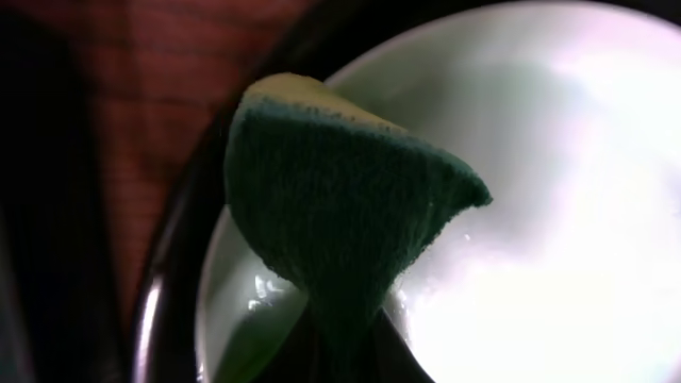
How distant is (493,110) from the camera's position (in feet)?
0.36

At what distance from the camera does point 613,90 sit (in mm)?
109

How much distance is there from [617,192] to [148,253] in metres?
0.16

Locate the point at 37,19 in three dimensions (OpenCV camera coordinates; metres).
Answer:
(-0.087, -0.049, 0.097)

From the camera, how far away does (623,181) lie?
11.7cm

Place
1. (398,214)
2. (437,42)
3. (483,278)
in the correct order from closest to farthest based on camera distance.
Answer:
(398,214) → (437,42) → (483,278)

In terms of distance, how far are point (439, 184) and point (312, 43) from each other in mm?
56

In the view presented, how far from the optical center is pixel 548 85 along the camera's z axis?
10.9cm

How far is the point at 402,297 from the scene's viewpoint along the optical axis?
0.388 feet

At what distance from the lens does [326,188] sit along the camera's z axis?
0.251 feet

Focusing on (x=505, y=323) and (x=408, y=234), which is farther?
(x=505, y=323)

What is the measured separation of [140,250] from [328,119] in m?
0.08

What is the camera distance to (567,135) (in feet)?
0.37

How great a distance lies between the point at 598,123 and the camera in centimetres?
11.3

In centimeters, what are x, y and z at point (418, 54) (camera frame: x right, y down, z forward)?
(2.2, -3.9, 9.9)

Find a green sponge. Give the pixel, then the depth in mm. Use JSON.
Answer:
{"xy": [341, 202], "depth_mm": 77}

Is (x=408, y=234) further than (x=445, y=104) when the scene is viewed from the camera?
No
